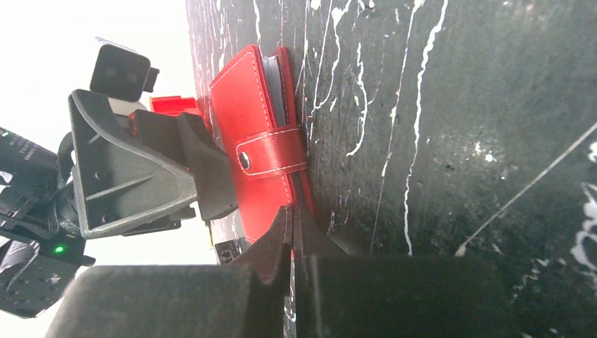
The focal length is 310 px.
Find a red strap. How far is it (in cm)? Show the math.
Pixel: (270, 153)
Edge pixels: (265, 132), (274, 175)
Span in the image = √((274 − 265)² + (175 − 132)²) = 44 px
Actual span ≈ 2.1 cm
Depth = focal length × actual span ÷ span in the image = 310 × 2.1 ÷ 44 = 14.8 cm
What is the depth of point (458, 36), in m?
0.067
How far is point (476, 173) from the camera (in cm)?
6.9
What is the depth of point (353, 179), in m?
0.116
